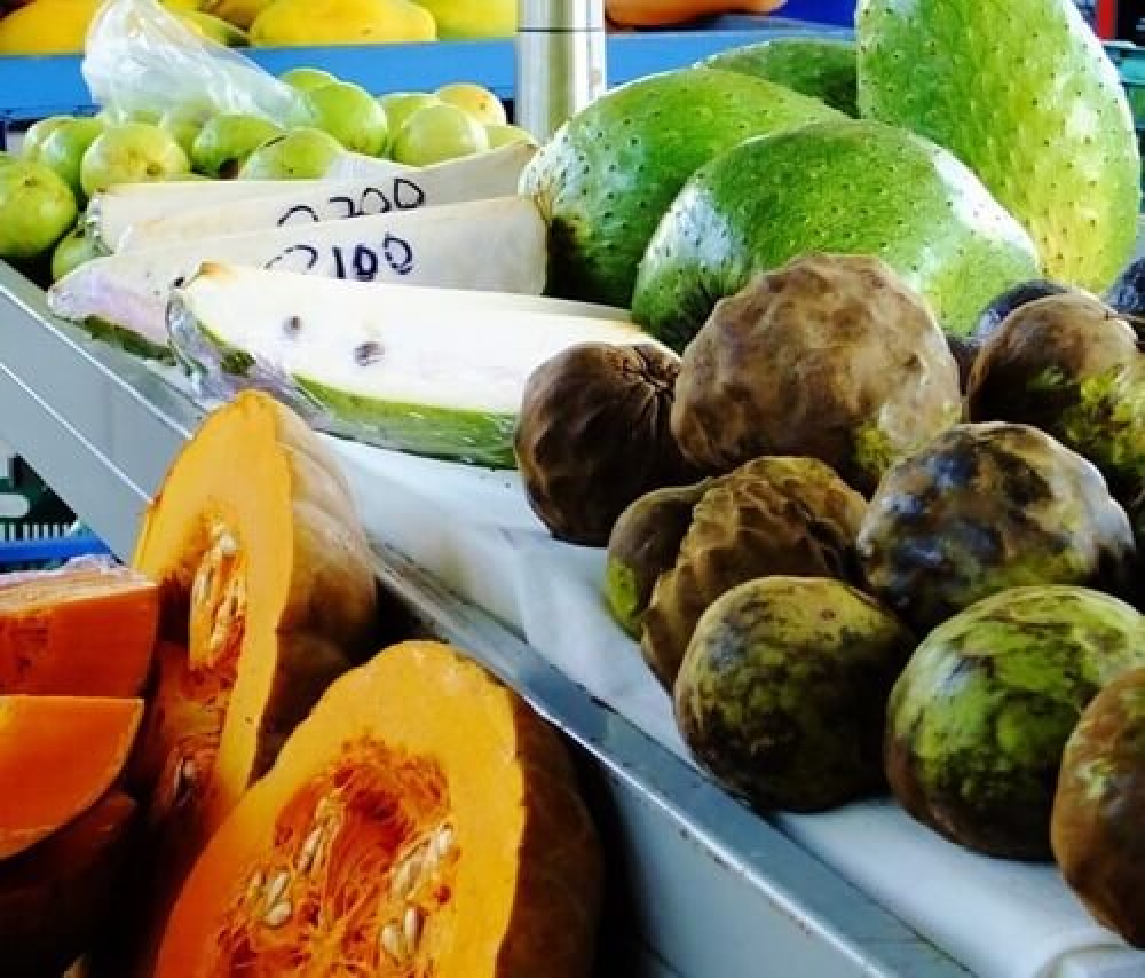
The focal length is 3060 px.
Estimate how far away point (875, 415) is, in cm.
114.2
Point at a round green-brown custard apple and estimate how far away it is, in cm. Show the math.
Location: (818, 372)
Edges: (676, 392), (951, 353)
Apparent size = sqrt((951 - 676)^2 + (392 - 353)^2) = 278 px
Physical size: about 10.4 cm
Depth = focal length * physical size / apparent size = 3060 * 10.4 / 278 = 114.5 cm
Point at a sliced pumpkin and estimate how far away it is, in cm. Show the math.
Location: (243, 608)
Edges: (175, 878), (280, 406)
Apparent size = sqrt((280 - 175)^2 + (878 - 406)^2) = 484 px
Physical size: about 20.6 cm
Depth = focal length * physical size / apparent size = 3060 * 20.6 / 484 = 130.2 cm
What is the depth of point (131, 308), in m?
1.67
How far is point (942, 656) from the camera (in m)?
1.01
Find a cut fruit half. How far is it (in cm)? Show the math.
Location: (319, 253)
Edges: (49, 298), (543, 230)
Apparent size = sqrt((543 - 49)^2 + (298 - 230)^2) = 499 px
Physical size: about 27.1 cm
Depth = focal length * physical size / apparent size = 3060 * 27.1 / 499 = 166.2 cm
